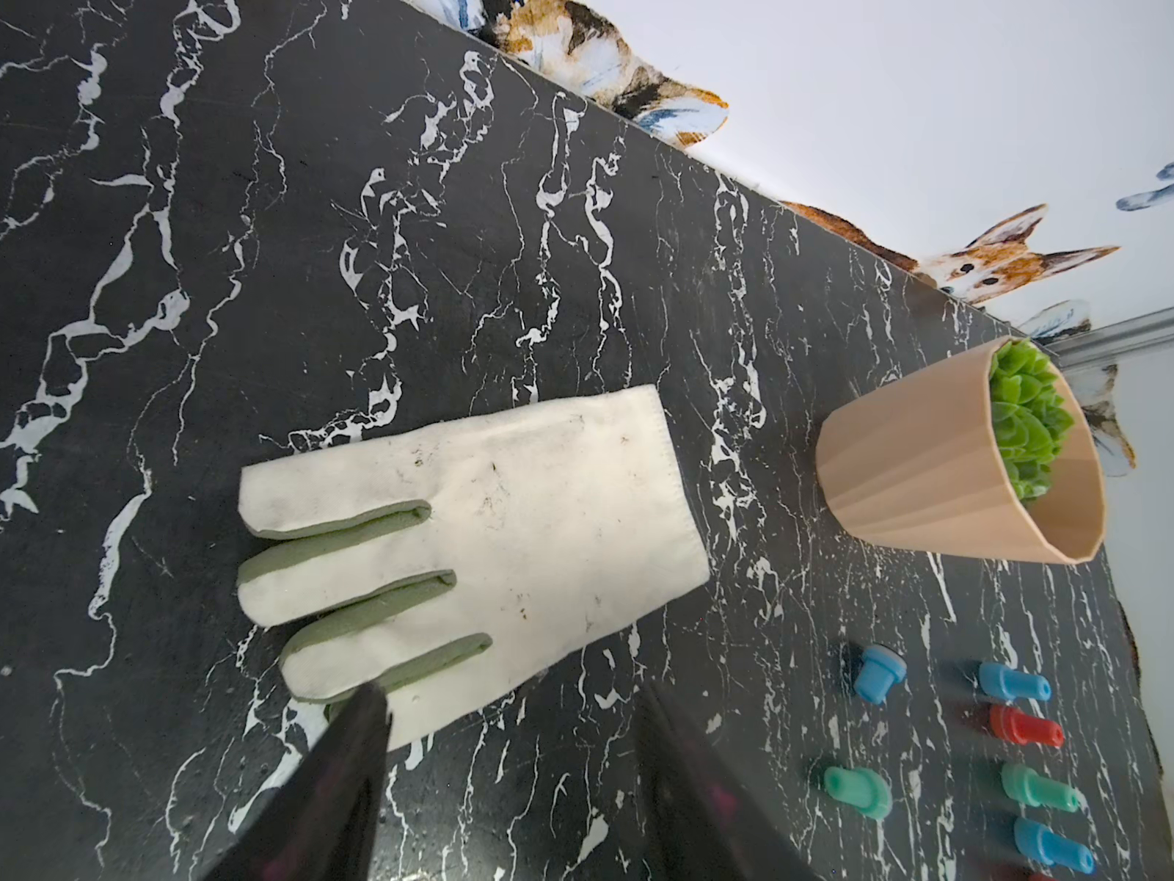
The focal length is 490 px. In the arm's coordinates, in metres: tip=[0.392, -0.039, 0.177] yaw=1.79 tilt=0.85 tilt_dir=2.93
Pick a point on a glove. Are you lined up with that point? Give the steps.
Glove: pixel (490, 539)
Where the gripper would land if it went straight down: (377, 636)
Error right in the picture ≈ 0.057 m
Error up in the picture ≈ 0.043 m
Picture right, in the arm's axes = (cos(yaw), sin(yaw)) = (cos(1.79), sin(1.79)) = (-0.217, 0.976)
Picture up, in the arm's axes = (-sin(yaw), cos(yaw)) = (-0.976, -0.217)
Move = error right * picture right + error up * picture up = 0.057 * (-0.217, 0.976) + 0.043 * (-0.976, -0.217) = (-0.054, 0.046) m
New position = tip + move = (0.392, -0.039) + (-0.054, 0.046) = (0.338, 0.007) m
Length of the move = sqrt((-0.054)^2 + 0.046^2) = 0.071 m
Lined up (within 0.02 m)? 0.071 >= 0.02, so no
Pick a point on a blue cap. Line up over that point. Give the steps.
Blue cap: pixel (886, 668)
Where the gripper would land if it went straight down: (377, 636)
Error right in the picture ≈ 0.360 m
Error up in the picture ≈ -0.035 m
Picture right, in the arm's axes = (cos(yaw), sin(yaw)) = (cos(1.79), sin(1.79)) = (-0.217, 0.976)
Picture up, in the arm's axes = (-sin(yaw), cos(yaw)) = (-0.976, -0.217)
Move = error right * picture right + error up * picture up = 0.360 * (-0.217, 0.976) + (-0.035) * (-0.976, -0.217) = (-0.044, 0.359) m
New position = tip + move = (0.392, -0.039) + (-0.044, 0.359) = (0.348, 0.320) m
Length of the move = sqrt((-0.044)^2 + 0.359^2) = 0.362 m
Lined up already (within 0.02 m)? 0.362 >= 0.02, so no
